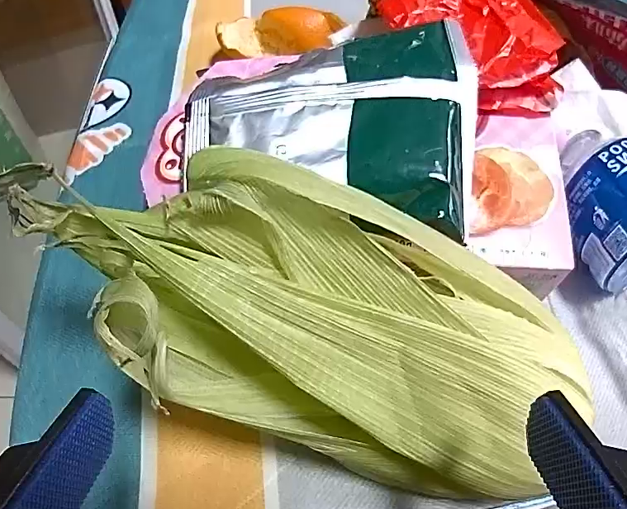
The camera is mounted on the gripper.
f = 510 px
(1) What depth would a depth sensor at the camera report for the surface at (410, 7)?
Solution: 25 cm
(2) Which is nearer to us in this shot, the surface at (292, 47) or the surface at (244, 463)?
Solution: the surface at (244, 463)
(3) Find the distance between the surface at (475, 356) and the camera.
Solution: 16 cm
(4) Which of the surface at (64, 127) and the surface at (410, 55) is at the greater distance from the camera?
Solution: the surface at (64, 127)
